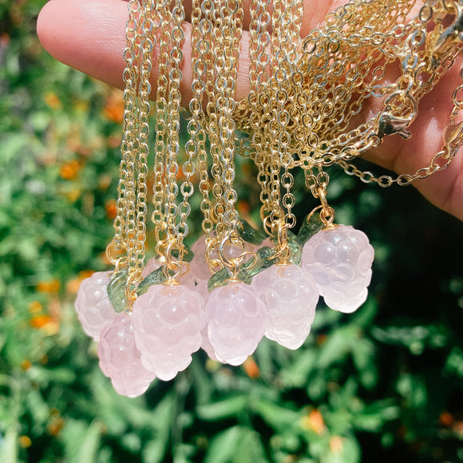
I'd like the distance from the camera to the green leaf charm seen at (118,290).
11.4 cm.
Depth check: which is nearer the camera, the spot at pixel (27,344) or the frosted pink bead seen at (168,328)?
The closer one is the frosted pink bead seen at (168,328).
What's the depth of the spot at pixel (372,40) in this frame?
Depth: 11.5 cm.
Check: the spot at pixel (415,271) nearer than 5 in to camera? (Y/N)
N
